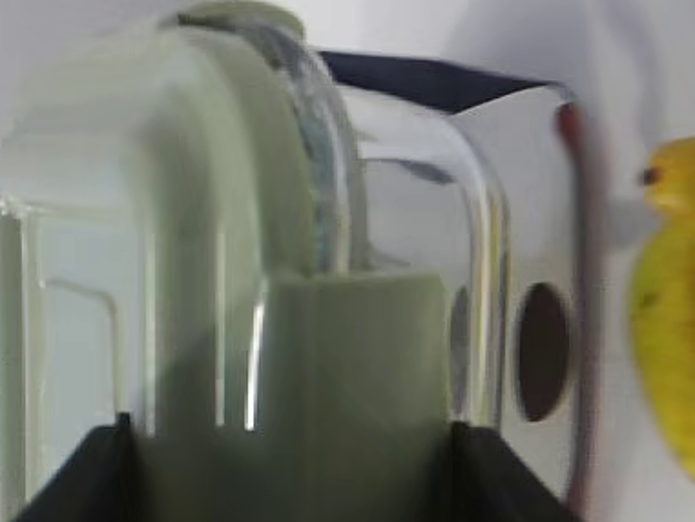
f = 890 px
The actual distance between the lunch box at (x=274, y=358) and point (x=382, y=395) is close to 1.4 centimetres.
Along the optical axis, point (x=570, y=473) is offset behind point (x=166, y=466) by 27.0 centimetres.
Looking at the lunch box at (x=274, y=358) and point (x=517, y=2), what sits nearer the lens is the lunch box at (x=274, y=358).
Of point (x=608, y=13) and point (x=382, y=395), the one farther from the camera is point (x=608, y=13).
